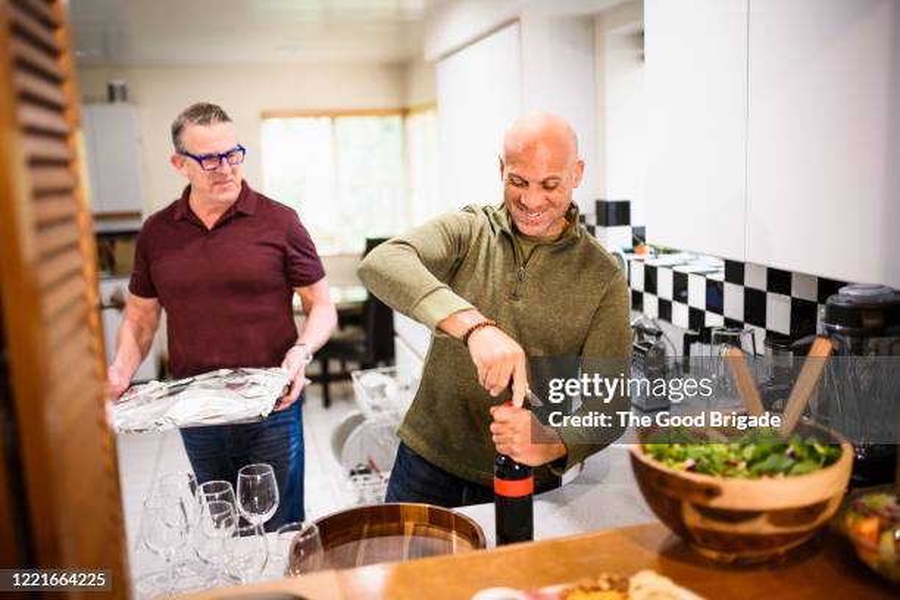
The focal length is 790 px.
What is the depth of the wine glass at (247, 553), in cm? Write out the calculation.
Opposite edges: (247, 524), (247, 582)
Physical size ≈ 9.3 cm
Size in the image = 582 - 524 = 58 px
Distance from the camera = focal length × physical size / size in the image = 790 × 9.3 / 58 = 126.7 cm
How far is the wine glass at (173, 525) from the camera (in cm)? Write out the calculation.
Opposite edges: (169, 473), (170, 567)
Physical size ≈ 16.2 cm
Size in the image = √((170 - 169)² + (567 - 473)²) = 94 px
Distance from the camera = focal length × physical size / size in the image = 790 × 16.2 / 94 = 136.1 cm
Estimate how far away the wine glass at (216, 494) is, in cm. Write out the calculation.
Opposite edges: (196, 492), (235, 493)
Physical size ≈ 7.1 cm
Size in the image = √((235 - 196)² + (493 - 492)²) = 39 px
Distance from the camera = focal length × physical size / size in the image = 790 × 7.1 / 39 = 143.8 cm
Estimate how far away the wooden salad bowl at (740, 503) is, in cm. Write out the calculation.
Opposite edges: (632, 471), (854, 461)
Physical size ≈ 28.3 cm
Size in the image = √((854 - 632)² + (471 - 461)²) = 222 px
Distance from the camera = focal length × physical size / size in the image = 790 × 28.3 / 222 = 100.7 cm
